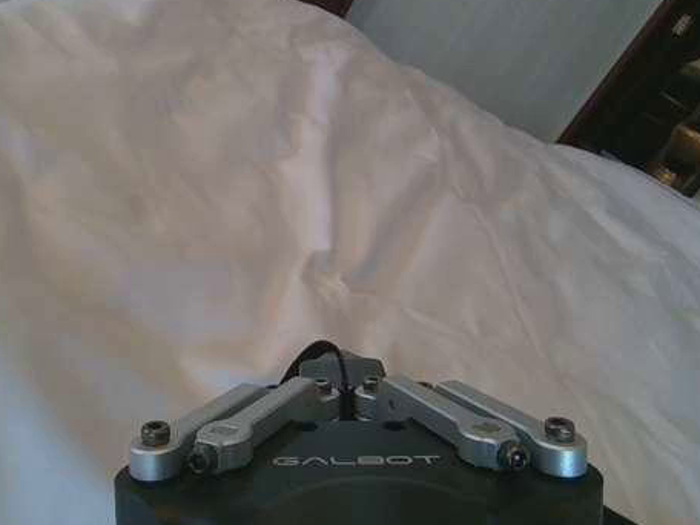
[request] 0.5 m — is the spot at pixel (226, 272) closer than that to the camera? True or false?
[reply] true
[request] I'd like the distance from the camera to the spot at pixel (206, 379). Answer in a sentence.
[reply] From the lens, the spot at pixel (206, 379) is about 0.267 m away.
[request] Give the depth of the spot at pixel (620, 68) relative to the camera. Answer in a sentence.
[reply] The spot at pixel (620, 68) is at a depth of 3.433 m.
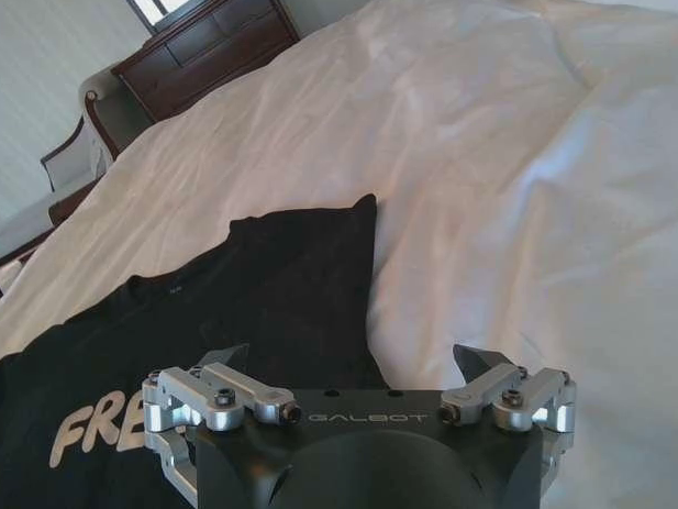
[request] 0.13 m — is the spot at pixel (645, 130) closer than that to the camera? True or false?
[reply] false
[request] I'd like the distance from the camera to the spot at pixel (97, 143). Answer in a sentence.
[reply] From the lens, the spot at pixel (97, 143) is about 2.792 m away.
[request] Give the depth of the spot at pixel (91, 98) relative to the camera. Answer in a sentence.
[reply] The spot at pixel (91, 98) is at a depth of 2.571 m.
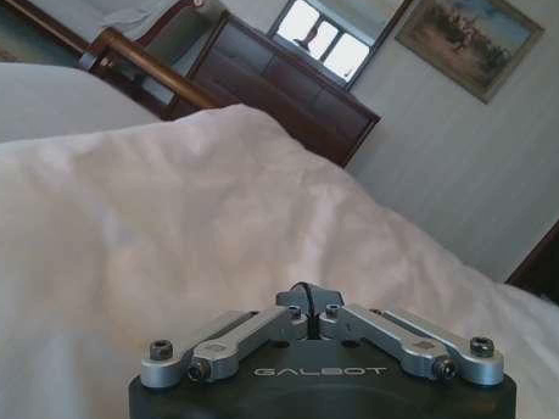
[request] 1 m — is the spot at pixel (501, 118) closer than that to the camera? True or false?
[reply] false
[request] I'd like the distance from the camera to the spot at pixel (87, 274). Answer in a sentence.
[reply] From the lens, the spot at pixel (87, 274) is about 0.271 m away.
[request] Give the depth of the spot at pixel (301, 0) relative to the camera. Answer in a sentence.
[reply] The spot at pixel (301, 0) is at a depth of 3.218 m.
